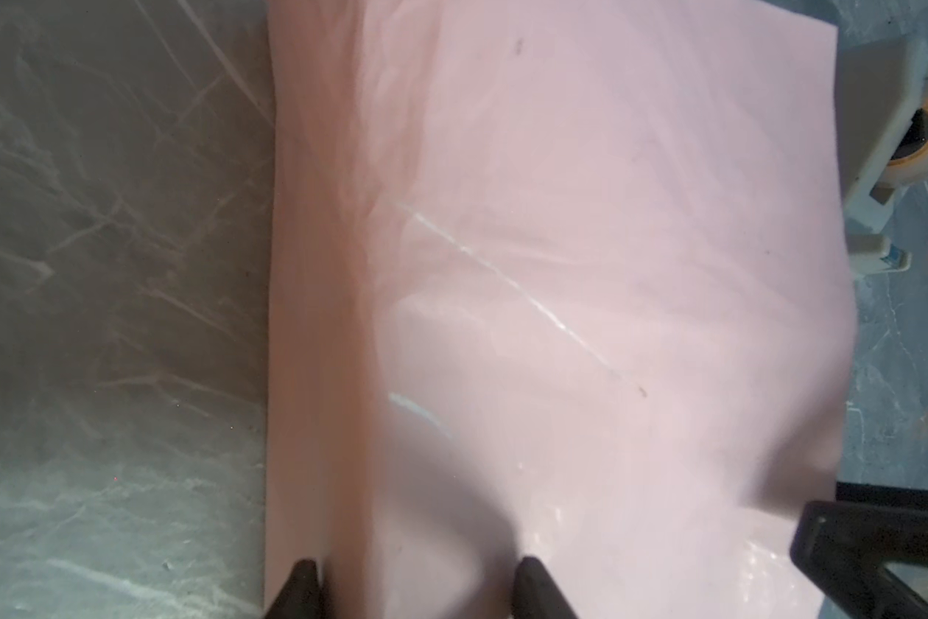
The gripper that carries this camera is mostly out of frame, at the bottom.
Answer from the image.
### To have my jaws aim straight at the pale tape dispenser near [884, 124], which way in my camera view: up or down?
Up.

### How far does the hand need to go straight ahead to be even with the pale tape dispenser near [884, 124], in centimeters?
19.8 cm.

### Does the pale tape dispenser near [884, 124] lie left or right of the jaws?
Right.

